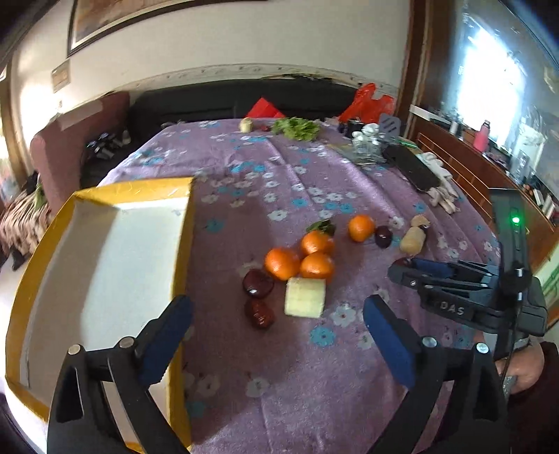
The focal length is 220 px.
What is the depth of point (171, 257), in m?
0.221
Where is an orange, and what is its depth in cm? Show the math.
Position in the image: (281, 264)
Edges: (272, 275), (293, 250)
Size in pixels = √((293 − 272)² + (275 − 250)²) = 33 px
Actual size ≈ 3.2 cm
Distance from the camera = focal length × actual size / size in pixels = 220 × 3.2 / 33 = 21.3 cm
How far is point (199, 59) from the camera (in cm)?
114.1
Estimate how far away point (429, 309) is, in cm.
12.9
